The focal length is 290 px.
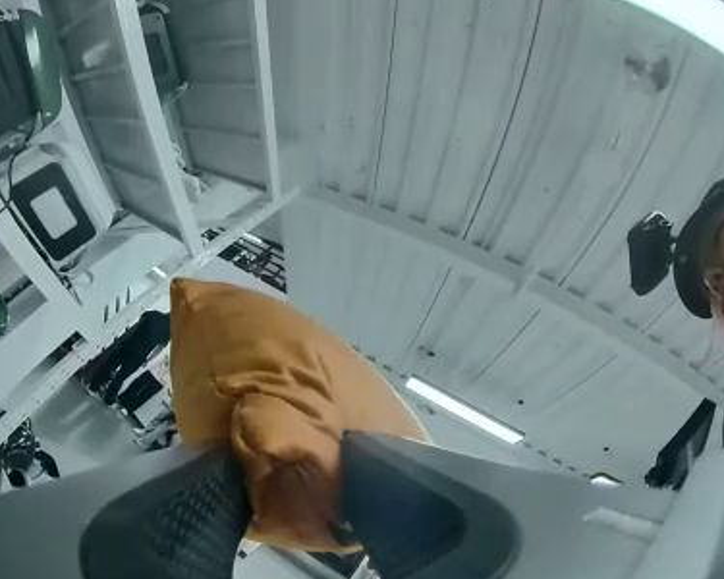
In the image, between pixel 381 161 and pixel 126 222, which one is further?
pixel 381 161

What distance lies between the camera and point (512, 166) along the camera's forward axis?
1609mm

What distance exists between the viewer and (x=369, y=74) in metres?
1.59

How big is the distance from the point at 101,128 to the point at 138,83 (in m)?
0.45

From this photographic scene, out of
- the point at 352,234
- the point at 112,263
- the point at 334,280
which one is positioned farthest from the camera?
the point at 334,280

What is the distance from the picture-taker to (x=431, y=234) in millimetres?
2061

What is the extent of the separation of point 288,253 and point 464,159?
1697 millimetres

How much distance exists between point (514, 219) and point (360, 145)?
1130 mm

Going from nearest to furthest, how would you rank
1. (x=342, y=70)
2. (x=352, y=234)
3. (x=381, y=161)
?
(x=342, y=70) < (x=381, y=161) < (x=352, y=234)

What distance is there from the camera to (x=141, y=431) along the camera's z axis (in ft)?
10.19

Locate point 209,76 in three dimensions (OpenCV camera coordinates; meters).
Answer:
(-0.539, -0.829, 0.863)

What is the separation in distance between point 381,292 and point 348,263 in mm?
417

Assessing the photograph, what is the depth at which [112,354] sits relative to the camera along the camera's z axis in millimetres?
2993

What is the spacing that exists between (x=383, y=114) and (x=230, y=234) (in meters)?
1.34

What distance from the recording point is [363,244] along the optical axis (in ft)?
8.31

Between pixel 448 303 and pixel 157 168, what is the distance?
7.588 ft

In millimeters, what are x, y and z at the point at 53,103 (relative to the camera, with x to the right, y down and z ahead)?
(-658, -436, 354)

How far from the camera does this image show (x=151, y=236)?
3.493 ft

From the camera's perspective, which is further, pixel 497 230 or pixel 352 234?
pixel 352 234

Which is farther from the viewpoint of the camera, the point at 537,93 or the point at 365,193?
the point at 365,193

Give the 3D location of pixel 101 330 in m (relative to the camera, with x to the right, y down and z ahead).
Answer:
(-0.732, 0.120, 0.618)

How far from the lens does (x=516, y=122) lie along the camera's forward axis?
1438 mm

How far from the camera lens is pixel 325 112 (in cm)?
188.6
